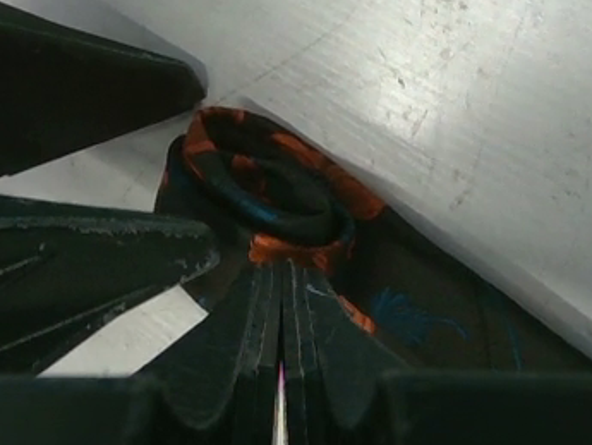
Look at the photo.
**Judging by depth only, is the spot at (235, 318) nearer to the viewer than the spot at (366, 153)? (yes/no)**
yes

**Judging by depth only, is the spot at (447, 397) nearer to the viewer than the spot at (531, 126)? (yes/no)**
yes

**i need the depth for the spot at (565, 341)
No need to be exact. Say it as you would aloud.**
seventeen centimetres

